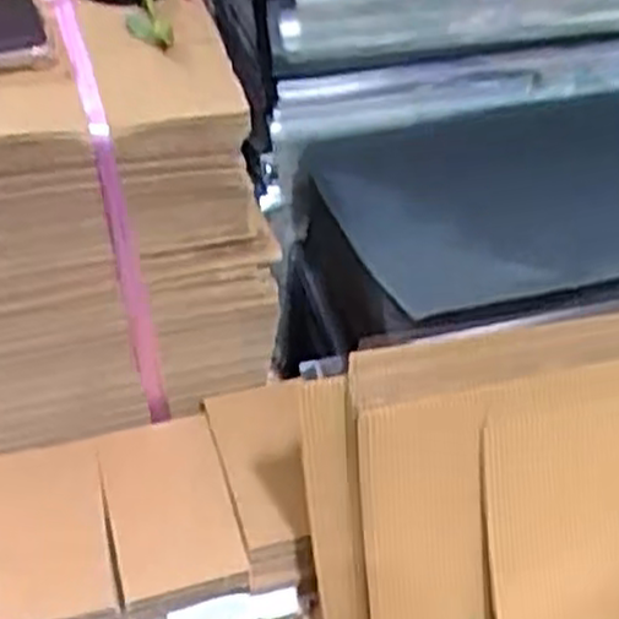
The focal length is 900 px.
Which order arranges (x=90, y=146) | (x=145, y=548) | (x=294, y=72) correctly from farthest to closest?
(x=294, y=72)
(x=145, y=548)
(x=90, y=146)

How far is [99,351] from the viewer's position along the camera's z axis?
64.0 centimetres

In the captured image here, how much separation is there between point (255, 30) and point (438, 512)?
34.7 centimetres

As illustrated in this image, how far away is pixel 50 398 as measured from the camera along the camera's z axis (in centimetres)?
64.6

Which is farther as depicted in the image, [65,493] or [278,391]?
[278,391]

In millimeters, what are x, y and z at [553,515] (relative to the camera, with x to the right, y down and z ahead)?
(152, 128, 536)

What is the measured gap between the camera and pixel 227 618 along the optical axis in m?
0.610

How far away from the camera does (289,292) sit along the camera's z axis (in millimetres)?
767

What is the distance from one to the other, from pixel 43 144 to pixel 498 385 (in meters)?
0.286

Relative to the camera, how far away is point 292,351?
0.807m

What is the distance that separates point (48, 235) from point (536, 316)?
0.299 m

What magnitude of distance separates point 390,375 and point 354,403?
2.6 cm

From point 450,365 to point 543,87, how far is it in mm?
388

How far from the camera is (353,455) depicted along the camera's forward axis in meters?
0.536

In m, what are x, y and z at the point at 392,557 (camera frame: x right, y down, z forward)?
(0.054, 0.160, 0.564)

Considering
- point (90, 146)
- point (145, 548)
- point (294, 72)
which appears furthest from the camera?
point (294, 72)

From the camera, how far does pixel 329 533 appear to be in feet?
1.876

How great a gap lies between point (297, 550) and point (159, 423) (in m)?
0.150

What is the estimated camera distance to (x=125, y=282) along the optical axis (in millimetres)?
617

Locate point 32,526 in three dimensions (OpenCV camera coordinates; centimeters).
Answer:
(-18.1, 14.4, 60.2)

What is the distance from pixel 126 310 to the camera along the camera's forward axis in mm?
632
